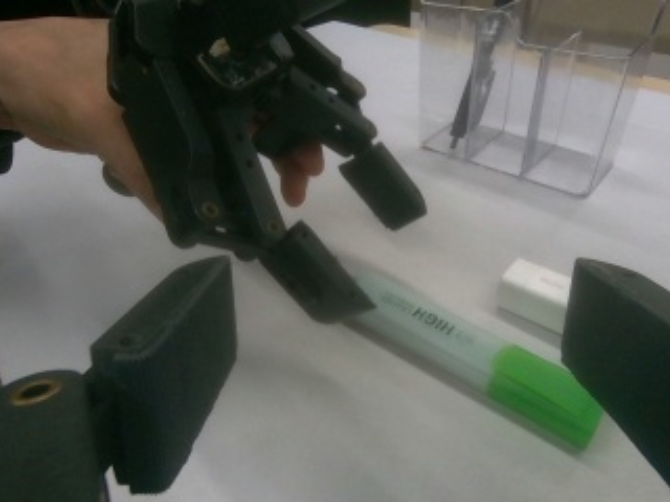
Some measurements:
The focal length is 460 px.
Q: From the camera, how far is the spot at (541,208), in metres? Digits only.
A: 0.275
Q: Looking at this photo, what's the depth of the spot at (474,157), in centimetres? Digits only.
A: 31.6
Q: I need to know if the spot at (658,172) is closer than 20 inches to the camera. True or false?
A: True
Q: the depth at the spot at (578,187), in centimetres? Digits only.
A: 27.5
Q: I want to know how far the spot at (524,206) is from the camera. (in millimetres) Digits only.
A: 278
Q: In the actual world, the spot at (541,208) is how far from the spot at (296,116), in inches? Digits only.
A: 6.6
